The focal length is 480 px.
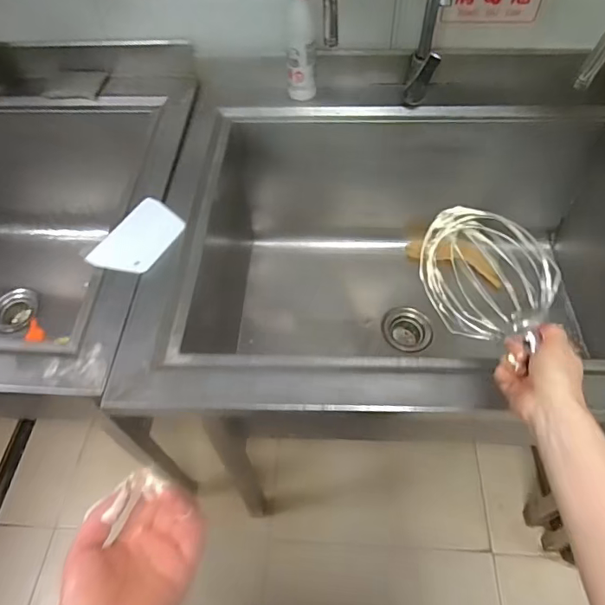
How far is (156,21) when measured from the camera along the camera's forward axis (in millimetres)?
974

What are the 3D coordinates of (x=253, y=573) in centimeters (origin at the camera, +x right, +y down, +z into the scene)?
(-12.8, 70.5, 132.8)

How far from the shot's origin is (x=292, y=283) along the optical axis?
49.68 inches

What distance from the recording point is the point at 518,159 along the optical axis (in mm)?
1048

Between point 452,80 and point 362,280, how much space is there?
53.1 centimetres

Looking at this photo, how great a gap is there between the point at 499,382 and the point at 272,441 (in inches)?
39.48

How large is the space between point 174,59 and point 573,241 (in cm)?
100.0

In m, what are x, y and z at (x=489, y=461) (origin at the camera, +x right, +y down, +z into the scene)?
(0.547, 0.460, 1.445)

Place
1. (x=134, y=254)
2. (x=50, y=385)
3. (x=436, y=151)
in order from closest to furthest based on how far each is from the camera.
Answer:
(x=50, y=385) < (x=134, y=254) < (x=436, y=151)

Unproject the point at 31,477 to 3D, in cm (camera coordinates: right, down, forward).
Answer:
(-79.5, 50.8, 147.3)

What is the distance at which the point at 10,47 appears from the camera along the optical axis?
40.88 inches

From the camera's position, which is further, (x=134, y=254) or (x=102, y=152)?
(x=102, y=152)

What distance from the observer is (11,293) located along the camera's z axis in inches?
46.55

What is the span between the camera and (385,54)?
99.6cm

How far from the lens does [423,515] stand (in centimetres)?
140.7

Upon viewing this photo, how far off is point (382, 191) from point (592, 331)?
1.935 ft

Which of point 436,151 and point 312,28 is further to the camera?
point 436,151

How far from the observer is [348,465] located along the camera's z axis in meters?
1.447

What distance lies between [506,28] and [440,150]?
280 mm

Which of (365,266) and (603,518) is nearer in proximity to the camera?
(603,518)

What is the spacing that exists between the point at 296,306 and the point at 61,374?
697mm

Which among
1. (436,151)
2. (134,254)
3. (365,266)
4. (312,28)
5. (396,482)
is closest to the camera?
(134,254)

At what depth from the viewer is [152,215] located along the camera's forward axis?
0.815 m
